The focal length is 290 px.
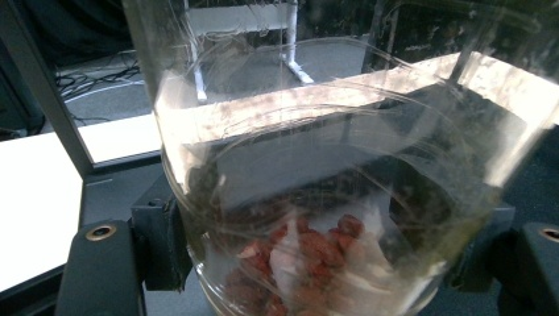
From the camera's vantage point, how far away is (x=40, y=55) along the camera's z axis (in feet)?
0.523

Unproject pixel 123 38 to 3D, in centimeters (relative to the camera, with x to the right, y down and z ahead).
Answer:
(-101.9, -78.0, 186.1)

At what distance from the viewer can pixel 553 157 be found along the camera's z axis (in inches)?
9.19

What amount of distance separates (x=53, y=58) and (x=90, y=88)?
0.302 meters

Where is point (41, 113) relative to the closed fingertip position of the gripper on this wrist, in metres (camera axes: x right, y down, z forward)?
(-1.140, -0.214, 1.236)

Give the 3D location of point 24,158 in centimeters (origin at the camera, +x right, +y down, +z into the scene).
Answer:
(-21.1, 0.1, 23.5)

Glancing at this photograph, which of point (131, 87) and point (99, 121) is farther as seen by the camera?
point (131, 87)

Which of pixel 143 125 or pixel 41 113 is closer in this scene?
pixel 143 125

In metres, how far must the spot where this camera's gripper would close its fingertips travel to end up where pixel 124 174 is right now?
0.155

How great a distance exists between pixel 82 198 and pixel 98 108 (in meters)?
1.652

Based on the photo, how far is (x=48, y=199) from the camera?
202 millimetres

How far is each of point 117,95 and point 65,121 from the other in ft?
5.738

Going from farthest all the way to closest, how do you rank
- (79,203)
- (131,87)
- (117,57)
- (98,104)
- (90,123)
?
(117,57) > (131,87) > (98,104) > (90,123) > (79,203)

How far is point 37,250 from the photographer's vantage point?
170mm

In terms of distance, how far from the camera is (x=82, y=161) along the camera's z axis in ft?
0.647

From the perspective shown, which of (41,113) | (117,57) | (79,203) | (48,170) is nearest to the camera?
(79,203)

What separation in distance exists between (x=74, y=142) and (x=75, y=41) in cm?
204.8

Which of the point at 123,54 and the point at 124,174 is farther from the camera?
the point at 123,54

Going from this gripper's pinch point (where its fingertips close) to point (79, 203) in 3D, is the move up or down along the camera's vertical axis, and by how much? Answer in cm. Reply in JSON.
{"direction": "down", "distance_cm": 2.4}

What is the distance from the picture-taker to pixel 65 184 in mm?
214

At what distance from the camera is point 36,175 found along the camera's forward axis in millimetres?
220

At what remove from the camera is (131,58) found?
1.942 m

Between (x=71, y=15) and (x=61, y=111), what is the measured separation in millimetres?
2016

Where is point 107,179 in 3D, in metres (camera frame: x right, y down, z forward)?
(-0.122, 0.016, 0.202)

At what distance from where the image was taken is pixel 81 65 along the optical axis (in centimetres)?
191.2
